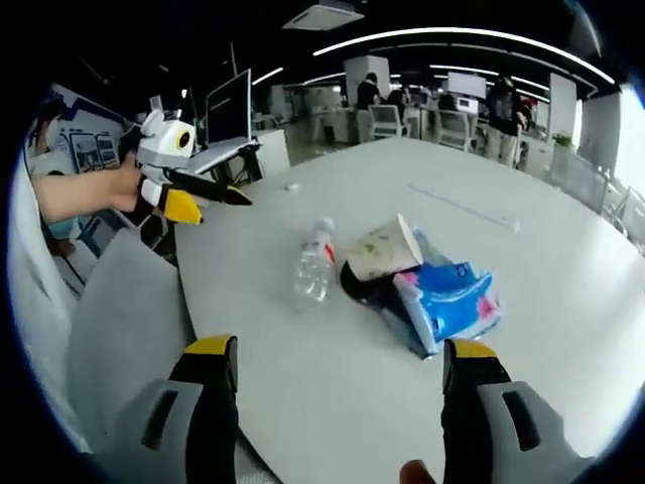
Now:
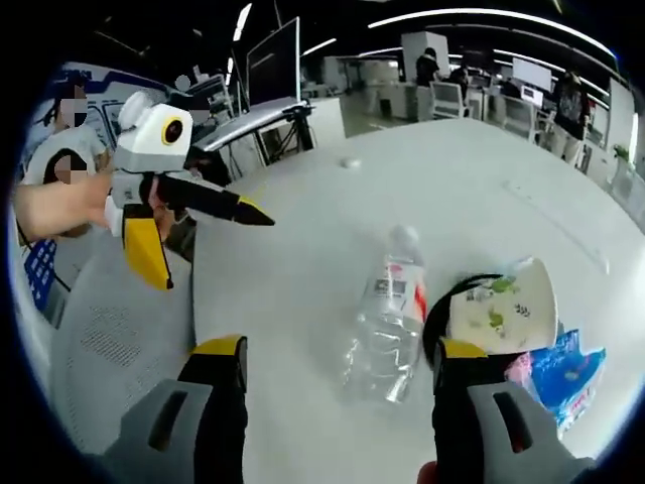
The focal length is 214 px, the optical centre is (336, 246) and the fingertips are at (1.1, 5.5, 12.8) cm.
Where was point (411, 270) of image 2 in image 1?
[323, 236]
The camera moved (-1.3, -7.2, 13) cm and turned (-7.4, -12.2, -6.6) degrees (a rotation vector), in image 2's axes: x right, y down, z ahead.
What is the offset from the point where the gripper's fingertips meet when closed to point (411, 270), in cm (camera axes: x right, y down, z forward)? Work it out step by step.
Match in image 1: (323, 236)
Lens distortion: small
With the camera's turn undone = (323, 236) rotated by (7.4, 12.2, 6.6) degrees = (372, 209)
Disparity in y = 209 - 270 = -61 px
Pixels from centre = 209 - 246 = -37 px
Depth = (focal length * move down - pixels from centre * move ahead) / disparity = (214 * (-7.2) - (-37) * 13) / (-61) = (-1540.8 - (-481)) / (-61) = -1059.8 / (-61) = 17.4 cm
Right of the camera: about 6.4 cm
Down from the camera: about 2.1 cm
From the fingertips = (right, down, depth) - fingertips = (6.4, 2.1, 17.4) - (1.1, 5.5, 12.8) = (5.3, -3.4, 4.6) cm
If I closed now, would that point be between the fingertips? no
